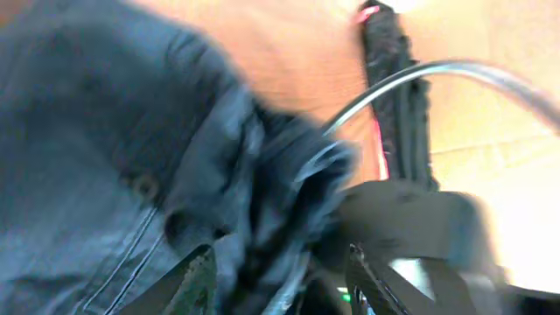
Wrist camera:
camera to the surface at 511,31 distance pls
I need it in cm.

62.8cm

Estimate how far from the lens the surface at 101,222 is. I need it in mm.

209mm

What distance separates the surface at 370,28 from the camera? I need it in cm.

60.0cm

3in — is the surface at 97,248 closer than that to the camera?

No

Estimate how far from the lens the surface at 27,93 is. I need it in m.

0.192m

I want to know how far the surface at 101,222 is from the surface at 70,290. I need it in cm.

4.7cm

